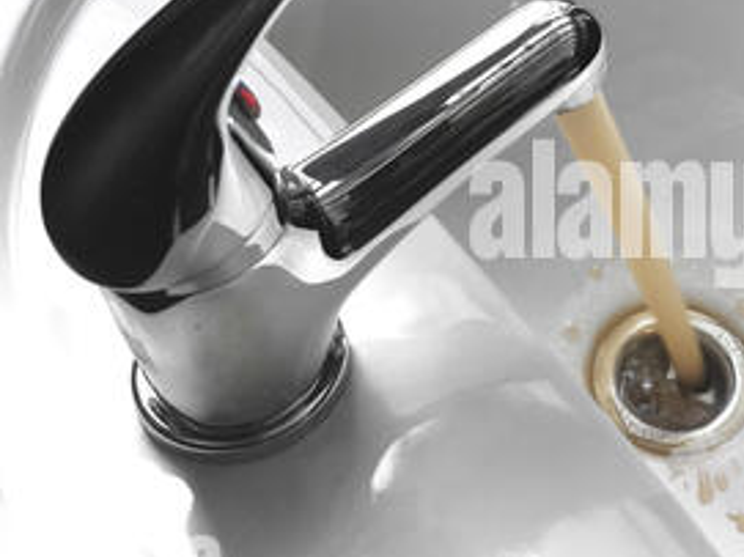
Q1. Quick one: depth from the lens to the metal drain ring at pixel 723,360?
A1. 683 millimeters

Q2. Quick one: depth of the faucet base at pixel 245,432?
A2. 545 millimeters

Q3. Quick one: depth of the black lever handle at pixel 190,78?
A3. 461 millimeters

